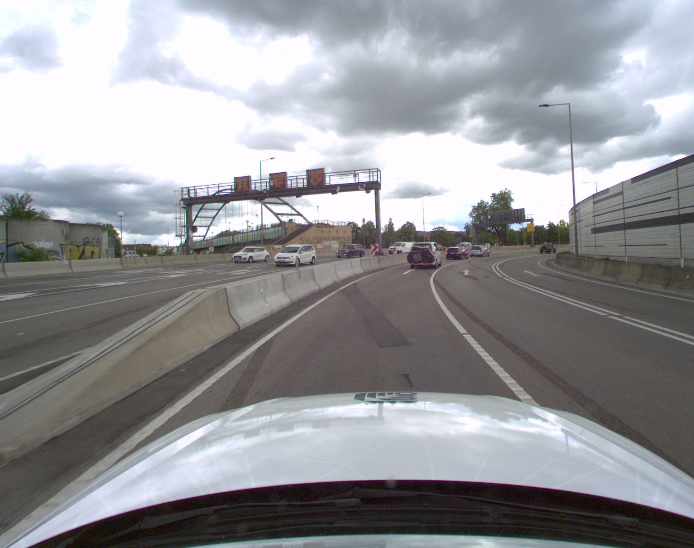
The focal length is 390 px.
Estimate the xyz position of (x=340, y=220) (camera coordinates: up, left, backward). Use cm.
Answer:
(845, 74, -6067)

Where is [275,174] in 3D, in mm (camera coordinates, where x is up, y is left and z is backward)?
(8490, 5996, -33380)

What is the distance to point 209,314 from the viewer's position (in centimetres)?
682

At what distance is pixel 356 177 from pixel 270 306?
876 inches

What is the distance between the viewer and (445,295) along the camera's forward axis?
12.2 metres

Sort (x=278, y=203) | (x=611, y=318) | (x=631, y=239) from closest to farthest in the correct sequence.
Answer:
(x=611, y=318) < (x=631, y=239) < (x=278, y=203)

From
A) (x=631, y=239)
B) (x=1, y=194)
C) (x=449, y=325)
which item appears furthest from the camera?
(x=1, y=194)

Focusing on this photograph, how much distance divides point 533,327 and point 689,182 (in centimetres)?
1265

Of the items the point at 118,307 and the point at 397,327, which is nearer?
the point at 397,327

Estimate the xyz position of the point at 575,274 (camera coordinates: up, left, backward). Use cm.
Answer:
(-3, -1301, -2077)

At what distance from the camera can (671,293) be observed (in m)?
12.0

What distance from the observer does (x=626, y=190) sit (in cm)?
1893

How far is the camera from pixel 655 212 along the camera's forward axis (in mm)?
16314

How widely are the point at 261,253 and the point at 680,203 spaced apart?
31695 millimetres

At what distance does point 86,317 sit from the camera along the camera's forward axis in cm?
961

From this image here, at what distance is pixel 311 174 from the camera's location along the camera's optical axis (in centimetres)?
3236

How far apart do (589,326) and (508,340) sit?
2.31m

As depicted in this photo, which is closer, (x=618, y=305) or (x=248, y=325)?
(x=248, y=325)

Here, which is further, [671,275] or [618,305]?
[671,275]

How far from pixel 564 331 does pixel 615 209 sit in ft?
60.8

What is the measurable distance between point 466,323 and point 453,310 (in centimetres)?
160

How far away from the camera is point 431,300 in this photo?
10992mm

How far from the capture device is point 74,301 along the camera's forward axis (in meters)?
12.9
